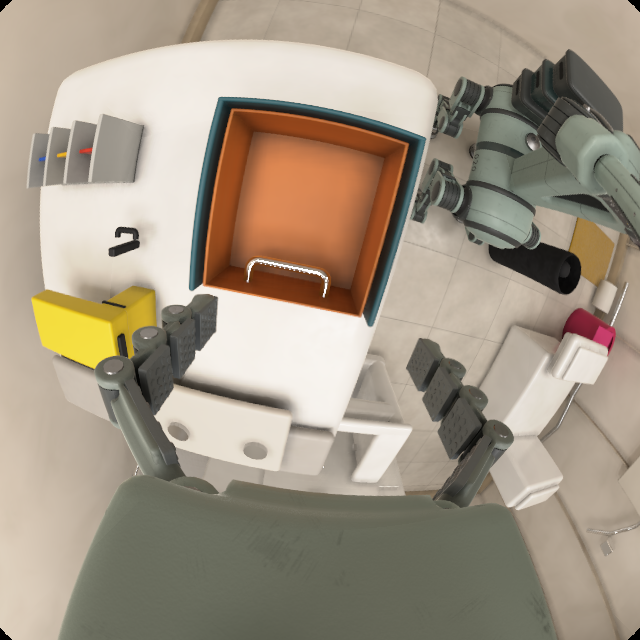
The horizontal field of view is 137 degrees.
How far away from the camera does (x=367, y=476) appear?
3.477ft

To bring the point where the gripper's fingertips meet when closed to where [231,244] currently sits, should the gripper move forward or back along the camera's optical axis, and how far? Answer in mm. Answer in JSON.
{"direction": "forward", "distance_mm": 212}

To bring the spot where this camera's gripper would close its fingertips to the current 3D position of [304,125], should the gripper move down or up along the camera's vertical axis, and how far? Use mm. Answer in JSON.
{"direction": "up", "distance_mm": 223}

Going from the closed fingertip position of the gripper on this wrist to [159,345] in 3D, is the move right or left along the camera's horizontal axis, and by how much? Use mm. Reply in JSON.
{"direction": "left", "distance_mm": 60}

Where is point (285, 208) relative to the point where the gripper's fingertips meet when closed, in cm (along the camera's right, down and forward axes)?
(-4.6, -16.2, 19.6)

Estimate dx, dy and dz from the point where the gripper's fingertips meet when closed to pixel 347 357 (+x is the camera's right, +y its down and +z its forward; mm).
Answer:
(49, 57, 314)

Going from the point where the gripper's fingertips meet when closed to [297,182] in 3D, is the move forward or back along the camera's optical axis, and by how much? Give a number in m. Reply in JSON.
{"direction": "forward", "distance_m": 0.181}

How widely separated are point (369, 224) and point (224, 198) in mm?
191

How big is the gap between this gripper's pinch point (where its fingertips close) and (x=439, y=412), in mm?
77

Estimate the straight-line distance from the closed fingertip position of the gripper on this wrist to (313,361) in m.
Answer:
0.32

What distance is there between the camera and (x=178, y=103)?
0.903 ft

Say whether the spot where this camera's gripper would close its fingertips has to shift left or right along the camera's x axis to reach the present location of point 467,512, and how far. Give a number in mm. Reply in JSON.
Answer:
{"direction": "right", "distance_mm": 31}

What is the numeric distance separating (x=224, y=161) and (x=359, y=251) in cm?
21.9

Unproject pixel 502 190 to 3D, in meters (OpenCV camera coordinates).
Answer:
(0.510, -0.362, 0.566)

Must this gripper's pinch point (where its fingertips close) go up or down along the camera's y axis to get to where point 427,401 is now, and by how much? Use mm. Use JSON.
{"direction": "down", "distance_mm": 33}

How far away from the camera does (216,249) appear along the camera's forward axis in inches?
11.90

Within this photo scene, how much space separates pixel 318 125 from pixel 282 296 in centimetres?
20.0

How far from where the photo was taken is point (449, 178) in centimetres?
68.5

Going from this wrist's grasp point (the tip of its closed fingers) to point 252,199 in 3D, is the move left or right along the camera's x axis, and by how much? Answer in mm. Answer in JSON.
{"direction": "left", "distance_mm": 93}

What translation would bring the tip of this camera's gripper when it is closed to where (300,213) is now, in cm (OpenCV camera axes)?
(-2.6, -15.5, 19.9)
